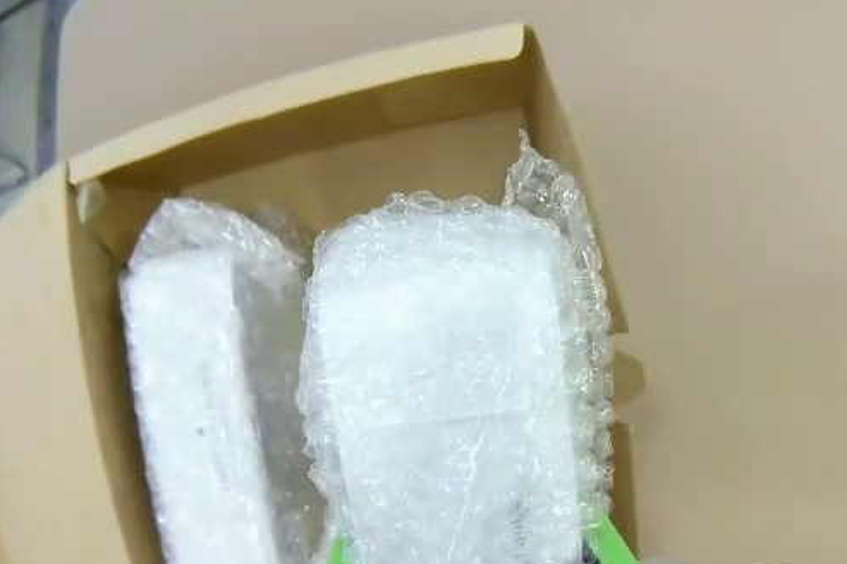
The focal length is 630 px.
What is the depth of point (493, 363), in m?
0.115
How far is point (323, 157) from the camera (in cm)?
27.8
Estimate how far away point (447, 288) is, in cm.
11.4
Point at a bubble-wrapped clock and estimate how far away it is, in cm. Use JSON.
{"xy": [450, 478], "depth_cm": 11.7}
